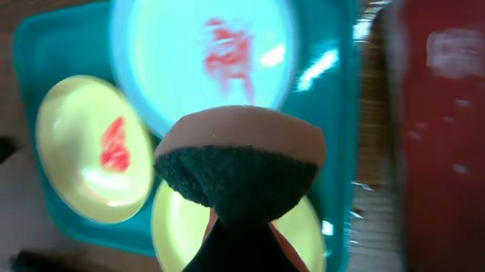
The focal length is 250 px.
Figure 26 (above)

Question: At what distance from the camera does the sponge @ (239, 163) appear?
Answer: approximately 6.5 cm

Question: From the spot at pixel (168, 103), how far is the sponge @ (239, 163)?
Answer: approximately 21.5 cm

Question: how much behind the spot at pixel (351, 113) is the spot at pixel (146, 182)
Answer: approximately 8.2 cm

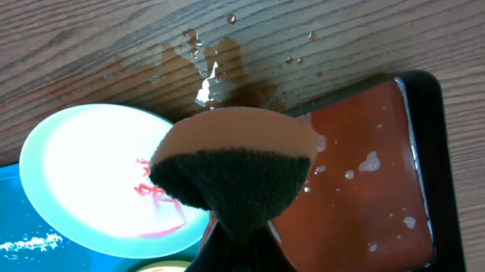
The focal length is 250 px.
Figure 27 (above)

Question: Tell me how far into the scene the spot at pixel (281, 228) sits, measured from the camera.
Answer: approximately 28.3 cm

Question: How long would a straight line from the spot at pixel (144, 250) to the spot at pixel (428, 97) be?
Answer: approximately 32.2 cm

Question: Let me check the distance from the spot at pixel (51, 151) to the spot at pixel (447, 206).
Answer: approximately 38.8 cm

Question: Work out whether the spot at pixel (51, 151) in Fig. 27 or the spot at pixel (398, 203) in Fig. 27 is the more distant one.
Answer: the spot at pixel (398, 203) in Fig. 27

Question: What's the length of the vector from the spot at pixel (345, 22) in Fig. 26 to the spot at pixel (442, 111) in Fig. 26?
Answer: approximately 10.4 cm

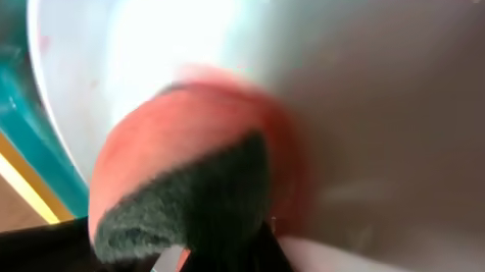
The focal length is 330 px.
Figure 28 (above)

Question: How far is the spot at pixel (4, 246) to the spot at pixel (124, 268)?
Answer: approximately 4.0 cm

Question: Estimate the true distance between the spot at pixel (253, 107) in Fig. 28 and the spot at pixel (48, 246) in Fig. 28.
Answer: approximately 8.4 cm

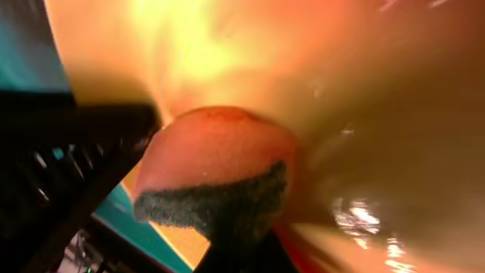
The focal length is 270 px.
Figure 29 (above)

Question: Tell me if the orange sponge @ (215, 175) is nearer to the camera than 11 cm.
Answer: yes

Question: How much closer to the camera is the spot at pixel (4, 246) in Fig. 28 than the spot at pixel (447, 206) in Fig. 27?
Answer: 13.3 cm

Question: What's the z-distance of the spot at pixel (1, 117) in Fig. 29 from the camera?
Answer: approximately 6.1 cm

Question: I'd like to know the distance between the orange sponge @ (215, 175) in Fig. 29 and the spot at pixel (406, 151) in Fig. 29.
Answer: approximately 4.6 cm

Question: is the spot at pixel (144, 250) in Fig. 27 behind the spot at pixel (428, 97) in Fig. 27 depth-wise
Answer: yes

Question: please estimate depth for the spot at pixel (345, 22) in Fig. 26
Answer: approximately 20.2 cm

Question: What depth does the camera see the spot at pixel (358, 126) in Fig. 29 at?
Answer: approximately 5.9 cm

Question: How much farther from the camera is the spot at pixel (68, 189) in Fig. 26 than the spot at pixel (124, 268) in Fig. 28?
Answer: 21.7 cm

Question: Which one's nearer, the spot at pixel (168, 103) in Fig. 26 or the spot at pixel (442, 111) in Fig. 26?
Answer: the spot at pixel (442, 111) in Fig. 26

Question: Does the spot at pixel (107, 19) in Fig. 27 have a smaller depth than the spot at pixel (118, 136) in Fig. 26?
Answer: yes

